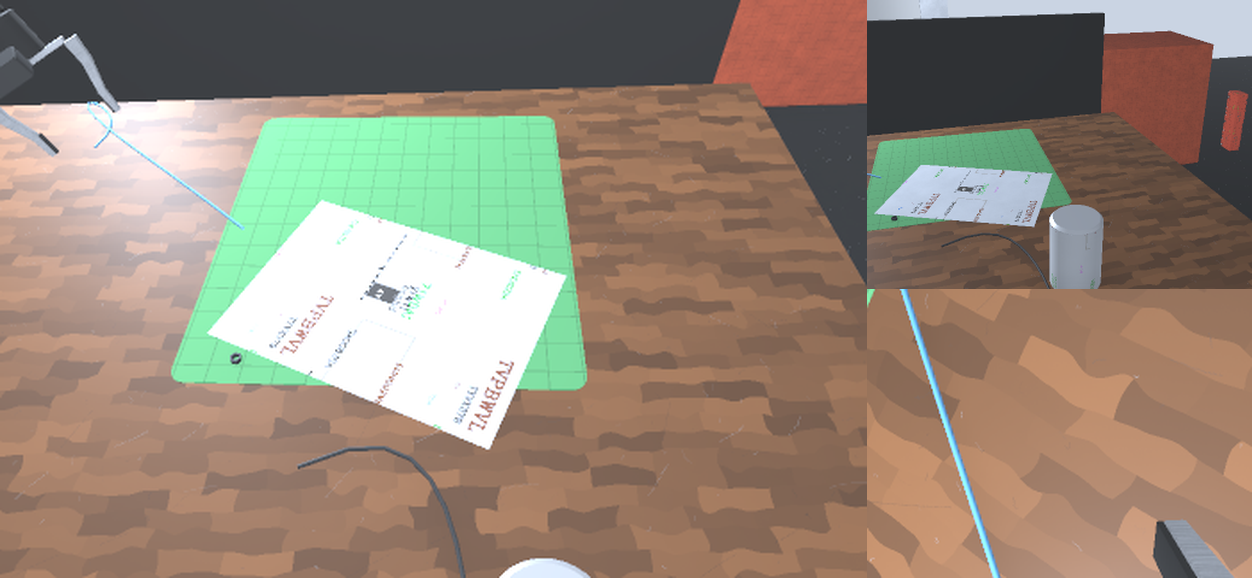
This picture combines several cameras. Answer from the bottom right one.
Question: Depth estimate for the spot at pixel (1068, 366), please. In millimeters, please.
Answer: Roughly 166 millimeters.

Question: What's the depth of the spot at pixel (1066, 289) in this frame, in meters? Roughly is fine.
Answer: That's 0.16 meters.

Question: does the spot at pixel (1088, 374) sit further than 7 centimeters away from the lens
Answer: Yes.

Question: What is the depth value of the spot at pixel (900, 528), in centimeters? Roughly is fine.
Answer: I'd say 19 centimeters.

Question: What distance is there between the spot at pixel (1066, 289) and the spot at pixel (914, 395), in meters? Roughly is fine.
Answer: About 0.10 meters.

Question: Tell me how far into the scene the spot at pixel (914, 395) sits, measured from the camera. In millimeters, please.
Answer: Close to 189 millimeters.

